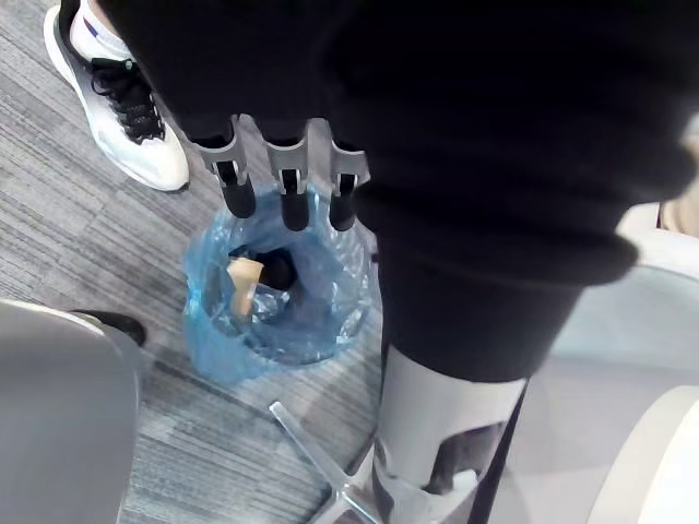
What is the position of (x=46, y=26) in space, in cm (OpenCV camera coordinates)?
(-43.7, -34.2, 45.1)

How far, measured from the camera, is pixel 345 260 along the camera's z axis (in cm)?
47.5

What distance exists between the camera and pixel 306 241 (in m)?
0.499

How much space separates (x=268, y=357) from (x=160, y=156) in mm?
370

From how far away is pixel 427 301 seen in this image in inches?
2.81

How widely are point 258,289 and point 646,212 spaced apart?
68.6cm

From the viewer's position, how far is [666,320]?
437 millimetres

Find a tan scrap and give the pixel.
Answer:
[243,282]

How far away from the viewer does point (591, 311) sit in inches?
19.54

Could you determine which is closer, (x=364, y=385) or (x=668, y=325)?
(x=668, y=325)

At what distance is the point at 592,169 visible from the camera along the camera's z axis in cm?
5.0

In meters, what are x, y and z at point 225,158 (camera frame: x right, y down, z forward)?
(-0.055, -0.047, 0.137)

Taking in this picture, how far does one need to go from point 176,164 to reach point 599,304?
2.187 feet

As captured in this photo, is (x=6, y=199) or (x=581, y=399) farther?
(x=581, y=399)

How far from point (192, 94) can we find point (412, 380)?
0.086 metres

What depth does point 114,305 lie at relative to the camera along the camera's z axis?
0.509 metres

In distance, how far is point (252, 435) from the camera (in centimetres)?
61.6

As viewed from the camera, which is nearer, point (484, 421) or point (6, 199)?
point (484, 421)
